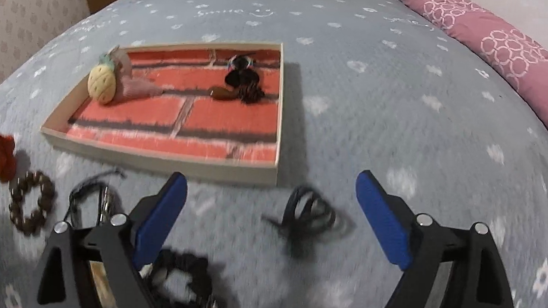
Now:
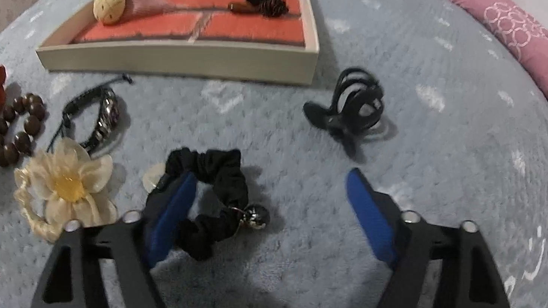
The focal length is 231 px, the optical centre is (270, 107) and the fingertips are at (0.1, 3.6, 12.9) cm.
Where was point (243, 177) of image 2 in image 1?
[208, 275]
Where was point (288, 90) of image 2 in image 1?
[255, 192]
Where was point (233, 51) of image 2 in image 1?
[205, 166]
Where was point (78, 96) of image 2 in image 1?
[80, 185]
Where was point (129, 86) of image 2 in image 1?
[122, 181]
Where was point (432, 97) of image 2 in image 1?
[404, 181]
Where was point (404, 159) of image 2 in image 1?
[355, 257]
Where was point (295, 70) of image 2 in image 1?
[260, 178]
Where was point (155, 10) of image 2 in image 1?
[143, 94]
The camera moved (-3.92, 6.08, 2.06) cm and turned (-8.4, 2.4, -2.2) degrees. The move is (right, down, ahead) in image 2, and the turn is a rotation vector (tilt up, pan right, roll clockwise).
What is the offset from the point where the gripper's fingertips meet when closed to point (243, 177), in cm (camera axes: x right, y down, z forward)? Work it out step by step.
Same point in image 1: (208, 275)
Lens distortion: too large to triangulate
Estimated depth ≈ 12.0 cm
Right of the camera = (x - centre x) · depth / focal length = (243 - 270) · 12.0 / 231 = -1.4 cm
Down from the camera = (y - centre y) · depth / focal length = (177 - 107) · 12.0 / 231 = 3.6 cm
From the fingertips = (right, down, depth) - fingertips = (-1.4, 3.6, 12.0) - (0.1, 3.6, 12.9) = (-1.5, 0.0, -0.9) cm
If I closed now, would that point be between the fingertips? yes
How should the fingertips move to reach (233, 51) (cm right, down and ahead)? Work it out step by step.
Same point in image 1: (205, 166)
Lens distortion: small
Corrected for the turn = (205, 166) rotated by (8.4, -2.4, 2.2) degrees = (195, 129)
Parallax in y = 129 - 51 = 78 px
Pixels from centre = 129 - 107 = 22 px
Depth = (focal length · move down - pixels from centre · move ahead) / parallax = (231 · 6.08 - 22 · 2.06) / 78 = (1404.48 - 45.32) / 78 = 1359.16 / 78 = 17.4 cm
Right of the camera ≈ -2.9 cm
Down from the camera ≈ -4.4 cm
From the fingertips = (right, down, depth) - fingertips = (-2.9, -4.4, 17.4) - (0.1, 3.6, 12.9) = (-3.0, -8.0, 4.5) cm
If I closed now, would that point be between the fingertips? no
